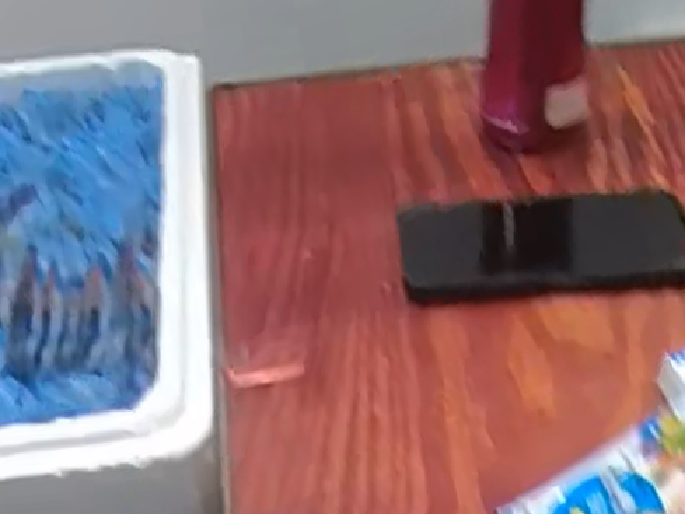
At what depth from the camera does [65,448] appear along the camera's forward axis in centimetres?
50.7

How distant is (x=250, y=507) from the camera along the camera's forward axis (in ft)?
1.594

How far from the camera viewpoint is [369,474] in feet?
1.663

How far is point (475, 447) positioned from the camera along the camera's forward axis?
524 millimetres

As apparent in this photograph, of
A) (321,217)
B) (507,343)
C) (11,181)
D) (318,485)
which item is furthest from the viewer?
(11,181)

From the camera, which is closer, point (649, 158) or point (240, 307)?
point (240, 307)

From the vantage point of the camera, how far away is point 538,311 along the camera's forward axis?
588mm

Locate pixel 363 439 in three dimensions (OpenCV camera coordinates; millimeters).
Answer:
(10, 89, 523)

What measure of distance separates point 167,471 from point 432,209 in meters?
0.240

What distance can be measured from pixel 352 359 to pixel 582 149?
24.9cm

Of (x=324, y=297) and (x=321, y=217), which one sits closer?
(x=324, y=297)

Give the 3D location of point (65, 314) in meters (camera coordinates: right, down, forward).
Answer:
(-0.181, 0.037, 0.695)

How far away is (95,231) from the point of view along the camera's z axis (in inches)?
26.95

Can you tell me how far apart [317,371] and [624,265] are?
0.607ft

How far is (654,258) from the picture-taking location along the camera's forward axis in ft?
1.951

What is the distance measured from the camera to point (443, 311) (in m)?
0.597

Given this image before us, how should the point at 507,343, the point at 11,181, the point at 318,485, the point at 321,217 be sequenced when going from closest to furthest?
the point at 318,485, the point at 507,343, the point at 321,217, the point at 11,181

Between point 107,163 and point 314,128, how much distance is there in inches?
5.89

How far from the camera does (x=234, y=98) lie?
0.779 meters

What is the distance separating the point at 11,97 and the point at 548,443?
0.506m

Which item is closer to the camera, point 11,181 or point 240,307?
point 240,307

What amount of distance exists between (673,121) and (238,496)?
42.6cm

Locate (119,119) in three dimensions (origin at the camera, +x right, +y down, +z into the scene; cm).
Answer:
(-15.9, -9.8, 76.2)
